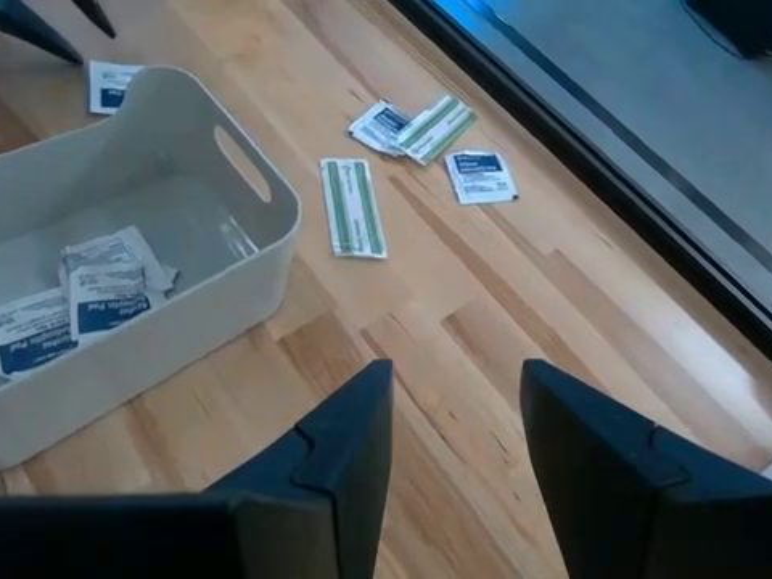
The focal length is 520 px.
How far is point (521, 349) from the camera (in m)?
0.334
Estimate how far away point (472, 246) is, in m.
0.369
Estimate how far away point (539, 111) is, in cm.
43.6
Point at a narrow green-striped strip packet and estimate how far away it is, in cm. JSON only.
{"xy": [353, 216], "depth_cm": 36.0}
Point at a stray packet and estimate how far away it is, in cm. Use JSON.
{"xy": [24, 327], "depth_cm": 27.2}
